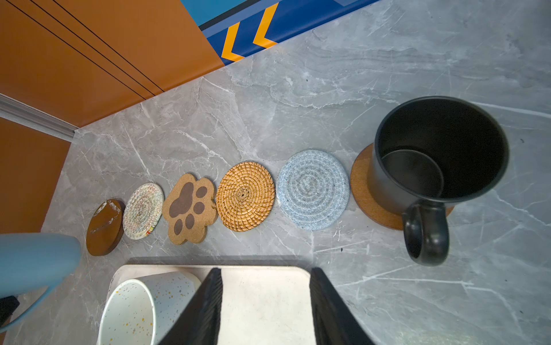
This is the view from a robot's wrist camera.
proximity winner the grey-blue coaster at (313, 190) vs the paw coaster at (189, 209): the grey-blue coaster
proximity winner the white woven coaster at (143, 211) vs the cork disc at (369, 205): the cork disc
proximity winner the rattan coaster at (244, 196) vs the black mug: the black mug
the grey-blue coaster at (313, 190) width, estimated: 105 mm
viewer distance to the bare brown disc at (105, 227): 409 mm
